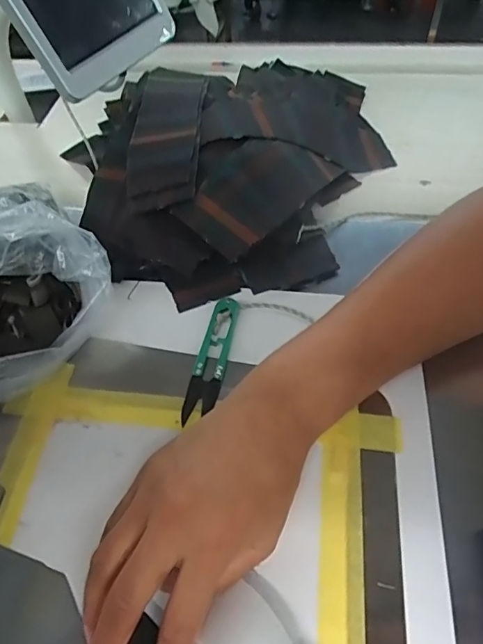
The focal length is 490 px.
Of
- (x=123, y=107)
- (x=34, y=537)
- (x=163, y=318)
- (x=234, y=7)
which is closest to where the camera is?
(x=34, y=537)

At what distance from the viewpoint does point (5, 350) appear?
33.9 centimetres

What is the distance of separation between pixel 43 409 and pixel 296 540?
0.192 meters

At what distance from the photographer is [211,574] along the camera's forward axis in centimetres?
24.4

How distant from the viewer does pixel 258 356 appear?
0.363 meters

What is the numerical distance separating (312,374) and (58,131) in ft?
1.585

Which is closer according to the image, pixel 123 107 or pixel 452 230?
pixel 452 230

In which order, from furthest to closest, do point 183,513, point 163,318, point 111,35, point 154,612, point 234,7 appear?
point 234,7
point 111,35
point 163,318
point 154,612
point 183,513

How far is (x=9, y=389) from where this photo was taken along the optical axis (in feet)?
1.087

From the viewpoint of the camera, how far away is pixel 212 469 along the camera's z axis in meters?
0.262

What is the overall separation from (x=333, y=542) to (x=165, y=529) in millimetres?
103

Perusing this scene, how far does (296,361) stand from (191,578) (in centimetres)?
12.6

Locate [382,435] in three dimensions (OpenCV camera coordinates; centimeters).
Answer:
(9.1, 7.4, 31.8)

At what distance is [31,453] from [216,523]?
0.505 feet

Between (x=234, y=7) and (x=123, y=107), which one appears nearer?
(x=123, y=107)

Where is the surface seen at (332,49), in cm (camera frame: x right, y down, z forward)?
(11.5, -34.6, 62.3)

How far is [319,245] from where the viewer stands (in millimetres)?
409

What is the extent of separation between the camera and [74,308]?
0.367m

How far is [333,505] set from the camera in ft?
0.966

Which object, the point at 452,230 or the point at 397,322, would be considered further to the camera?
the point at 452,230

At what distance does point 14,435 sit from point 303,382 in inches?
7.94

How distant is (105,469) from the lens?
321 mm

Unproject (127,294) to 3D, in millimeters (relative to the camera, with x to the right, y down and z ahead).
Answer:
(-94, -23, 405)
